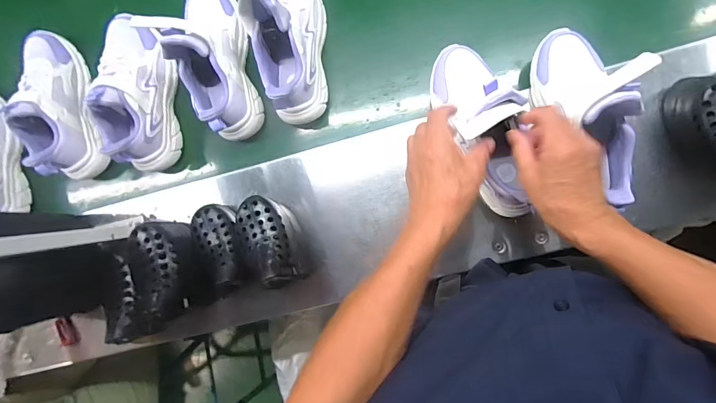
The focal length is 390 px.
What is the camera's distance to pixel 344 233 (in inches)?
23.49

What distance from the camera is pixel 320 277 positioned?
0.606m

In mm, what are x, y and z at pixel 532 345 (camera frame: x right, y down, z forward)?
(127, 104, 279)

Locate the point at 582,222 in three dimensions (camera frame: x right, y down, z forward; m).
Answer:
(0.215, 0.020, 0.362)

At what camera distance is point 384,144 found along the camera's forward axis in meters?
0.601

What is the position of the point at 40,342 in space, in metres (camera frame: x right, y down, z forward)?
(-0.534, 0.237, 0.707)

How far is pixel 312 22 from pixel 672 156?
1.758 ft

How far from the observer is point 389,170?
23.13 inches

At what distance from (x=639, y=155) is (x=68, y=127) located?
84.1cm

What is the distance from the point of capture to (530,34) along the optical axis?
577 mm

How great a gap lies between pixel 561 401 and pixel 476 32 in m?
0.532

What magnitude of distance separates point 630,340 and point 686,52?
47.6cm

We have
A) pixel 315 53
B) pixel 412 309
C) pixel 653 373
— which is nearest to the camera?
pixel 653 373

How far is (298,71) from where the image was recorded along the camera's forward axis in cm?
54.3

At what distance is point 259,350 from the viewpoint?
4.596ft

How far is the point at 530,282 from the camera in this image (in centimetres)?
34.6

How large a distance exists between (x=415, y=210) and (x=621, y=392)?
8.85 inches

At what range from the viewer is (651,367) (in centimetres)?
23.1

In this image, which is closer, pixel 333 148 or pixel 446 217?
pixel 446 217

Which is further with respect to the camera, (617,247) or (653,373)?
(617,247)

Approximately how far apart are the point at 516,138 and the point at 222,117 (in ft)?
1.308

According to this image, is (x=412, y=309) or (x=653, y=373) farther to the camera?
(x=412, y=309)

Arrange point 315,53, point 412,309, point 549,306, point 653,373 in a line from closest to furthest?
point 653,373
point 549,306
point 412,309
point 315,53
